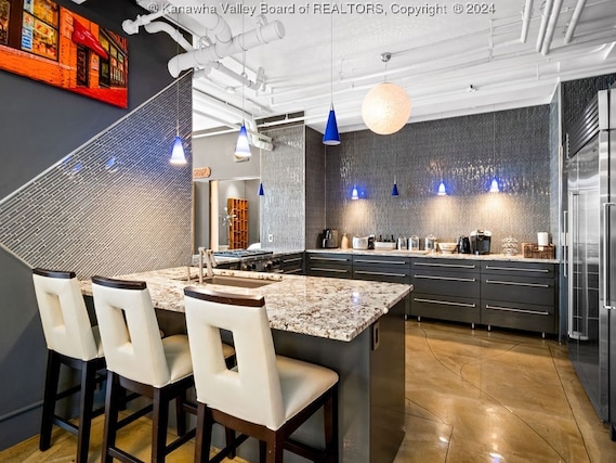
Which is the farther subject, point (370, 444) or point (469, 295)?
point (469, 295)

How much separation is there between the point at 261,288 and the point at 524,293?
335 cm

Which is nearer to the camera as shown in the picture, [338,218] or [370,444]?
[370,444]

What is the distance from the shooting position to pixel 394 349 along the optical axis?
77.2 inches

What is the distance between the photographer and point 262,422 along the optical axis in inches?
51.8

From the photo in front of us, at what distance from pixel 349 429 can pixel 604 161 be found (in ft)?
7.28

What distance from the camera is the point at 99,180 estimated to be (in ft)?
8.84

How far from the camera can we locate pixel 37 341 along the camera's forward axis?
7.72 feet

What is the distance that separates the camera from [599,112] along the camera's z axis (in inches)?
83.1

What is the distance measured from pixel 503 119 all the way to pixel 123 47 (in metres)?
4.58

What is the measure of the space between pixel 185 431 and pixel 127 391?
0.62 meters

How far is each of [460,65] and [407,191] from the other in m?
2.23

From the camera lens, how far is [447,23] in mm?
2946

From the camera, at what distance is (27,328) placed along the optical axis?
2.30 m

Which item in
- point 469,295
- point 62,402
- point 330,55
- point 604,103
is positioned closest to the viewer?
point 604,103

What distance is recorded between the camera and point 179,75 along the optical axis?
3299mm

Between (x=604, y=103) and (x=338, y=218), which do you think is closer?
(x=604, y=103)

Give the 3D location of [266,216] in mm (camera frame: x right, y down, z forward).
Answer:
(-676, -253, 5767)

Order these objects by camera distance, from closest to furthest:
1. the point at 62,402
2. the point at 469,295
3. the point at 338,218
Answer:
the point at 62,402, the point at 469,295, the point at 338,218

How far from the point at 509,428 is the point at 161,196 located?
10.8 feet

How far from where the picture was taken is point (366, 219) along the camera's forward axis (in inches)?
225

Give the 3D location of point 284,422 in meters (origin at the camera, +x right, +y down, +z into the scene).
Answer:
(-0.09, 0.73, 1.33)

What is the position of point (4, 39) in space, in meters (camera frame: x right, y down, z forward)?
(-1.82, -1.15, 2.15)
